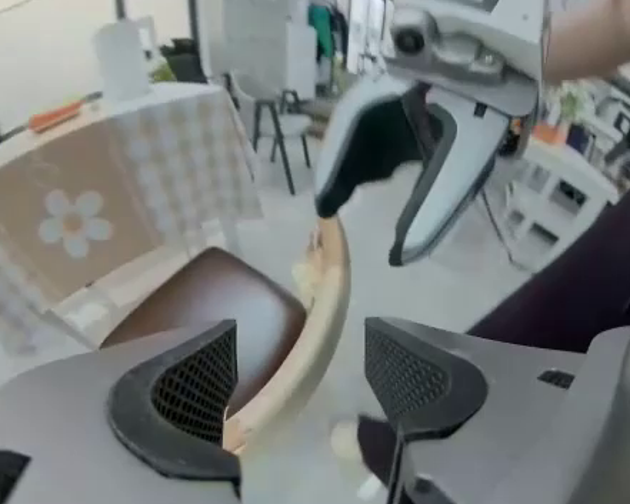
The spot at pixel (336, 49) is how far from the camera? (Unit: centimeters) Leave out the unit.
254.2
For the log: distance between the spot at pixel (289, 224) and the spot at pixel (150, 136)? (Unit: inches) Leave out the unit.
36.2
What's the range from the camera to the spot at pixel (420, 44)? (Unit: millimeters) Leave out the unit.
77
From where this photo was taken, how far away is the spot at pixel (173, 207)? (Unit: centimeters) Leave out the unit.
49.6
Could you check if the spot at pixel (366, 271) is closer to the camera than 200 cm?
yes
